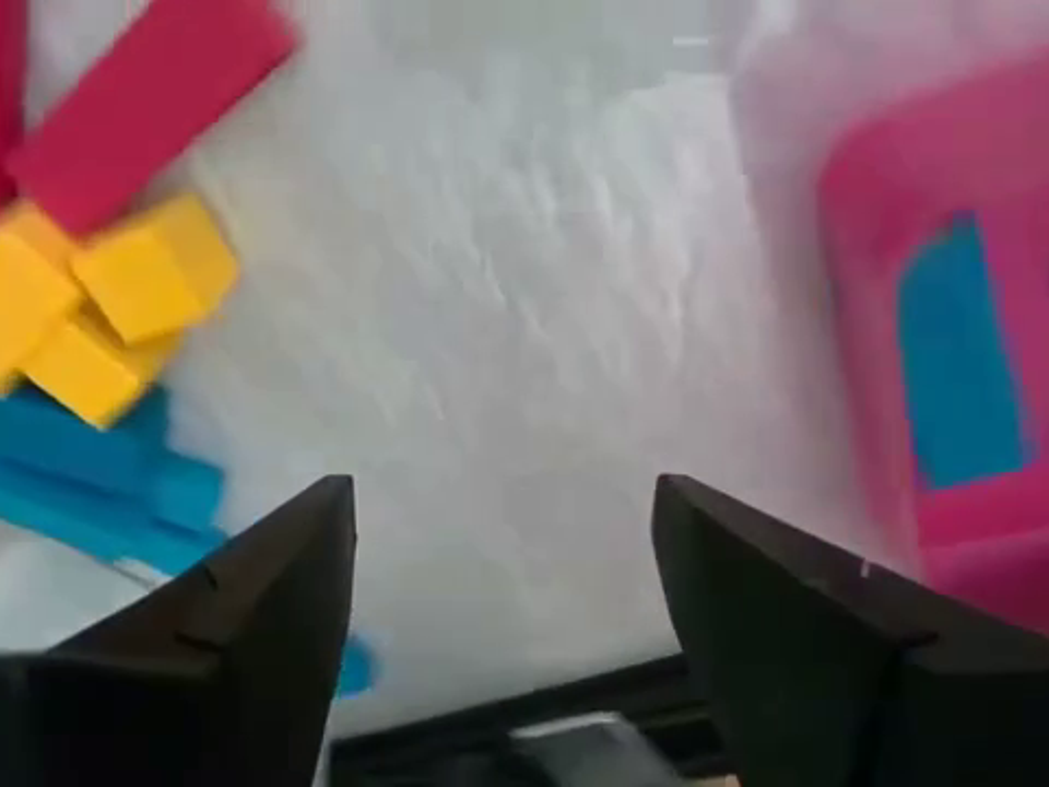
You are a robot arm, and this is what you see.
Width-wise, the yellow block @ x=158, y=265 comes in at 41 mm.
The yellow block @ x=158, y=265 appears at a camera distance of 195 mm.
